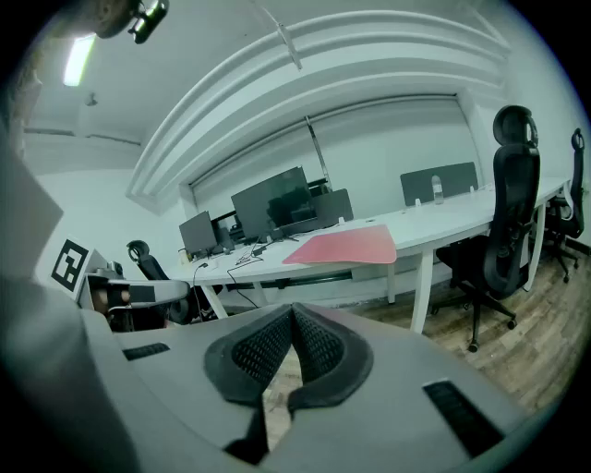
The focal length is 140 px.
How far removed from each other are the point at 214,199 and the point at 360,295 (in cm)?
200.8

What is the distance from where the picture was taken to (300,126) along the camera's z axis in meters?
1.159

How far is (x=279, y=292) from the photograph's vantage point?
1.616 metres

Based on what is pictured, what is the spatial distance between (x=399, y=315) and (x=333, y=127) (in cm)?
171.3

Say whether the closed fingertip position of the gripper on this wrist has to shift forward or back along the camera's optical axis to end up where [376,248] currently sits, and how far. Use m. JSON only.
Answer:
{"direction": "forward", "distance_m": 0.342}

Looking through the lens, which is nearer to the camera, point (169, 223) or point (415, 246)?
point (415, 246)

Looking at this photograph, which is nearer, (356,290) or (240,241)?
(356,290)

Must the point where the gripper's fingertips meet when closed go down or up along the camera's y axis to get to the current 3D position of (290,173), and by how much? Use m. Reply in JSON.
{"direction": "up", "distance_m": 0.443}

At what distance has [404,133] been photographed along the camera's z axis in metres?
0.901

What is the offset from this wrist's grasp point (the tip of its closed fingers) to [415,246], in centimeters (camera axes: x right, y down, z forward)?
(44.7, -0.7, 30.1)

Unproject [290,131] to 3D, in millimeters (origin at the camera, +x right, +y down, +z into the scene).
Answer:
(-26, -1014, 1209)

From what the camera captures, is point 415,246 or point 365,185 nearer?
point 415,246

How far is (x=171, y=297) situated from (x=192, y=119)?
156.2 centimetres

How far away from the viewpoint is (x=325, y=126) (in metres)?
1.109

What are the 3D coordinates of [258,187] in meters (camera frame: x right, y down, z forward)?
(-0.251, -0.333, 0.958)

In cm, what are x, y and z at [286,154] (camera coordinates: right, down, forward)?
(-6.2, -78.3, 127.9)

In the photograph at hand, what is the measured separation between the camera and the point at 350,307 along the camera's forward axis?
114.2 centimetres

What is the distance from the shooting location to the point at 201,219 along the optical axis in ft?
4.145

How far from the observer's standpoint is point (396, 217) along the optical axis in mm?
727

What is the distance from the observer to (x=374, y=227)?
681mm

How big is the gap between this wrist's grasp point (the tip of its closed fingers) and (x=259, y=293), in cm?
140.4

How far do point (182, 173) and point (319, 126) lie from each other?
1756 millimetres

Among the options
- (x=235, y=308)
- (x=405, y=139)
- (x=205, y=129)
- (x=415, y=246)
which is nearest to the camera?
(x=415, y=246)

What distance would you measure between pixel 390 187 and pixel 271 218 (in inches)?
41.96

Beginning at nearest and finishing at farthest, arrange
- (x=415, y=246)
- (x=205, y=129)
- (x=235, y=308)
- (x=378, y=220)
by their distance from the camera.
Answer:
1. (x=415, y=246)
2. (x=378, y=220)
3. (x=205, y=129)
4. (x=235, y=308)

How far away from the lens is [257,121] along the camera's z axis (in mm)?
1076

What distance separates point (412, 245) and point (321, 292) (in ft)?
3.808
